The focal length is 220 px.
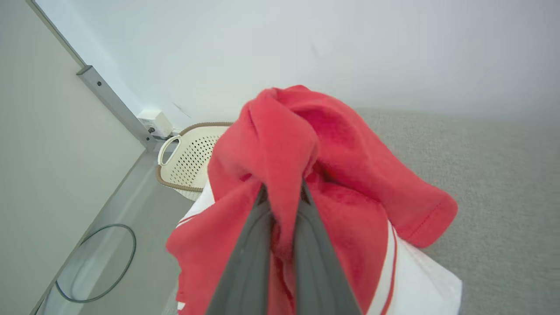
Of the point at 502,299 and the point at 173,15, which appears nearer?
the point at 502,299

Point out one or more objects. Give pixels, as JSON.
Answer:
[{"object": "garment", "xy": [341, 145]}]

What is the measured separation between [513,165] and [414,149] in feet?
0.289

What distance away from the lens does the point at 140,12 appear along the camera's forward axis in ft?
1.368

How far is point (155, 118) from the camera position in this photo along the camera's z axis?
0.628 m

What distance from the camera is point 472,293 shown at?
0.438 ft

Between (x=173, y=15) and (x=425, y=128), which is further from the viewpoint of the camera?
(x=173, y=15)

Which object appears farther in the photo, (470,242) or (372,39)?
(372,39)

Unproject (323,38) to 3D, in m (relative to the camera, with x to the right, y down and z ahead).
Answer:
(0.075, -0.187, 0.353)

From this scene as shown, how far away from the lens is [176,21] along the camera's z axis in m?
0.408

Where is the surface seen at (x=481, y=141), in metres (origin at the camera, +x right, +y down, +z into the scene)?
(0.217, -0.009, 0.220)

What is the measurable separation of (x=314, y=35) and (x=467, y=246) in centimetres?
34.3

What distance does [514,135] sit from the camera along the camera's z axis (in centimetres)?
22.0

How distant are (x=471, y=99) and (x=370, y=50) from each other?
0.629 ft

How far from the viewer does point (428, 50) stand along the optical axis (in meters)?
0.317

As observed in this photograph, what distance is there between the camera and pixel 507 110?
1.112 feet

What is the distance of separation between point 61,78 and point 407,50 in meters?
0.758

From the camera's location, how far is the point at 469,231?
0.158 m
